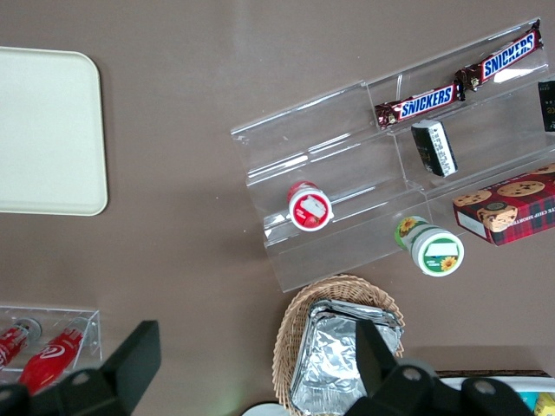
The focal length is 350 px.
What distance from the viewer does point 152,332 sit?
129mm

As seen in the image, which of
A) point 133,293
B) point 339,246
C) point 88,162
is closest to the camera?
point 339,246

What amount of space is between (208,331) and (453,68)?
0.61 meters

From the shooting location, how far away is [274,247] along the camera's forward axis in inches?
22.24

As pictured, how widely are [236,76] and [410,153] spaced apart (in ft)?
1.00

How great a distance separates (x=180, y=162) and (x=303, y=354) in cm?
37.2

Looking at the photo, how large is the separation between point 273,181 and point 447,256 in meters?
0.29

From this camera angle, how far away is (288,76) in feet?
1.74

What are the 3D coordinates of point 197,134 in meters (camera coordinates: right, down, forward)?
(-0.137, -0.113, 0.551)

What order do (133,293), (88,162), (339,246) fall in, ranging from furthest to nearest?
(133,293)
(88,162)
(339,246)

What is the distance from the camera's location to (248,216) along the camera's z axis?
58.9 cm

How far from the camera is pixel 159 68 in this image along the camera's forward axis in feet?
1.72

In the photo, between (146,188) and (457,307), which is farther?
(457,307)

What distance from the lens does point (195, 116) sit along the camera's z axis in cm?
54.3

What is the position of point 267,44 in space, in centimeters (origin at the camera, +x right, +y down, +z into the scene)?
(-2.3, -24.3, 52.0)

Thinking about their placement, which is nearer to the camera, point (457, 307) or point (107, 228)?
point (107, 228)

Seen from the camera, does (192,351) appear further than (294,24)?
Yes

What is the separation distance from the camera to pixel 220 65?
1.724ft

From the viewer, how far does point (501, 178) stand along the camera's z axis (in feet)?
1.80

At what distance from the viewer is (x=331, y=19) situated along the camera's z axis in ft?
1.69

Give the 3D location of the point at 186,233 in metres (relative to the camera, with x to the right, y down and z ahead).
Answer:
(-0.165, 0.049, 0.592)

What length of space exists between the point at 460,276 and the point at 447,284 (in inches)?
1.09

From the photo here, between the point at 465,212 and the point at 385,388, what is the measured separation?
0.41m
